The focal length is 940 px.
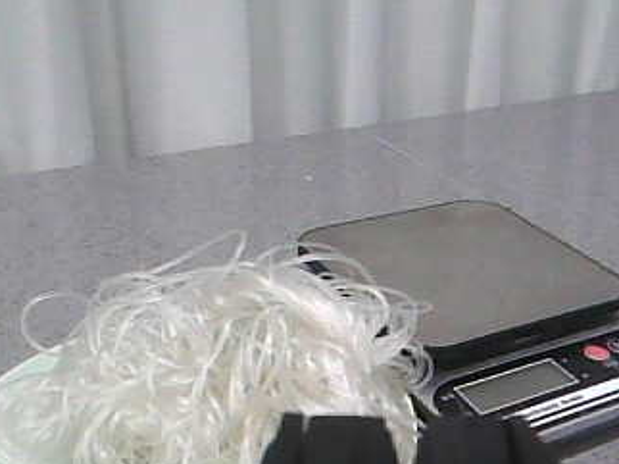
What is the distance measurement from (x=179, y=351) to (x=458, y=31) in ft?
1.894

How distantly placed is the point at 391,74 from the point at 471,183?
0.187 m

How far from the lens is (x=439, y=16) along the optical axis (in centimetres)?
84.8

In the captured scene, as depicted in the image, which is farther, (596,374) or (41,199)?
(41,199)

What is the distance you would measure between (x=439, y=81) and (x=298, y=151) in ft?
0.591

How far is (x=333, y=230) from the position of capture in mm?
527

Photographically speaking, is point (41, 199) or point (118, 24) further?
point (118, 24)

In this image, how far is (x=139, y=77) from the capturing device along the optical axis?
0.761 m

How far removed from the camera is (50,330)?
504mm

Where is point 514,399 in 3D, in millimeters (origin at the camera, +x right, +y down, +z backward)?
(88, 72, -397)

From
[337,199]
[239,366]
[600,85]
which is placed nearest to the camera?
[239,366]

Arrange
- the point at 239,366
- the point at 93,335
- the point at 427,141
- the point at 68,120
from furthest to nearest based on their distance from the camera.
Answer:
the point at 427,141, the point at 68,120, the point at 93,335, the point at 239,366

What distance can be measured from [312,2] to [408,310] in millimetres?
428

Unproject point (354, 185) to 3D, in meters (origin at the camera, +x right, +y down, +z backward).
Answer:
(0.033, -0.034, -0.696)

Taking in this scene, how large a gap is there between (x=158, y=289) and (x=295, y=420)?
28.6 cm

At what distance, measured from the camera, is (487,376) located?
414 mm

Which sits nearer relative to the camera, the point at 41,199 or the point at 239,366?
the point at 239,366

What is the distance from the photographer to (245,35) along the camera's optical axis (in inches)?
29.72

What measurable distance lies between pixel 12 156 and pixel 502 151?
37.9 centimetres

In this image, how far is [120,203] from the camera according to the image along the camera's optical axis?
665 millimetres

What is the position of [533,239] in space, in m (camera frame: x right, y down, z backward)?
(0.125, 0.004, -0.518)

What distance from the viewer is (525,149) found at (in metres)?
0.776

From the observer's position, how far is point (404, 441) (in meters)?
0.359
